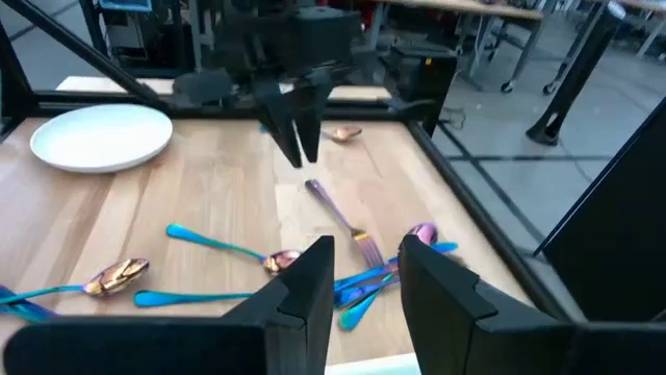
If a divider is placed between the purple handle @ column 313, row 185 and the blue utensil handle @ column 149, row 298, on which side of it in the image does the blue utensil handle @ column 149, row 298 end up, right or left?
left
For an observer opposite the camera and looking at it, does the purple handle @ column 313, row 185 appear to the right of the blue utensil handle @ column 149, row 298?
no
A horizontal line sweeps down the photo from the top edge. Which of the blue utensil handle @ column 149, row 298 or the purple handle @ column 313, row 185 does it touch first?
the purple handle
